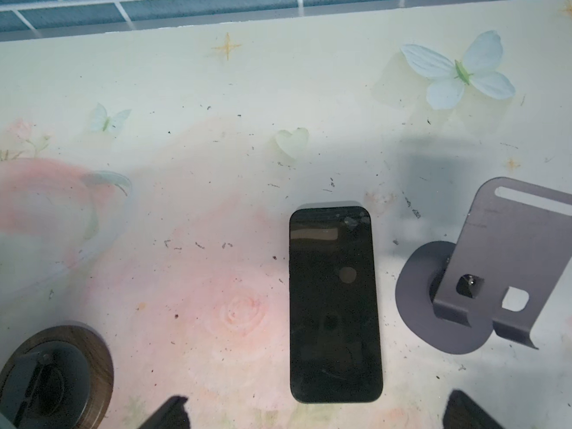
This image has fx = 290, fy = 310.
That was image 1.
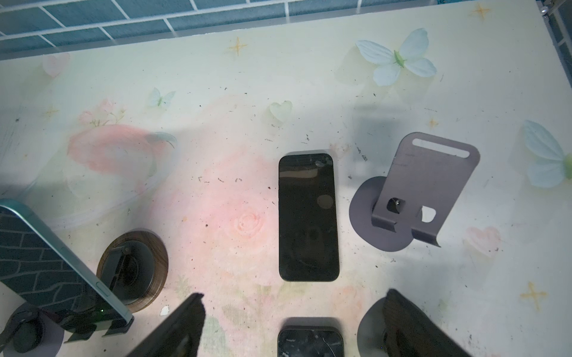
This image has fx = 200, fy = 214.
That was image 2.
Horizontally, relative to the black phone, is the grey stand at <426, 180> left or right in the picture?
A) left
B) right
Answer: B
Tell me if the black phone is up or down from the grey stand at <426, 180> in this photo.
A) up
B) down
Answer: B
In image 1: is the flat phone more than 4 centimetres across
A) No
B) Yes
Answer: B
